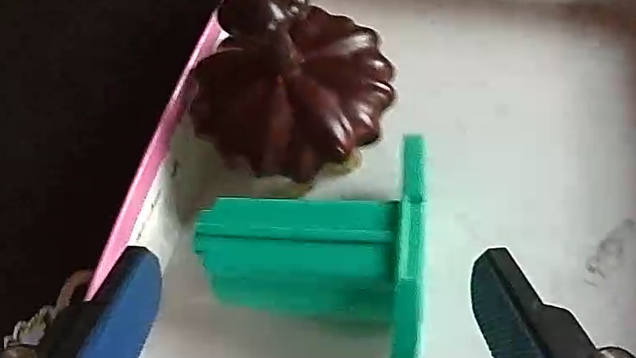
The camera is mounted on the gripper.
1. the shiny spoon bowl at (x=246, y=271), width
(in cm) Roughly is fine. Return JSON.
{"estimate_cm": null}
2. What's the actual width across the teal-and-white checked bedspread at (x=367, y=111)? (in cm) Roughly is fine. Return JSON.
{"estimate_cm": null}
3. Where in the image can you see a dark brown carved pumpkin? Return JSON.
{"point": [297, 98]}
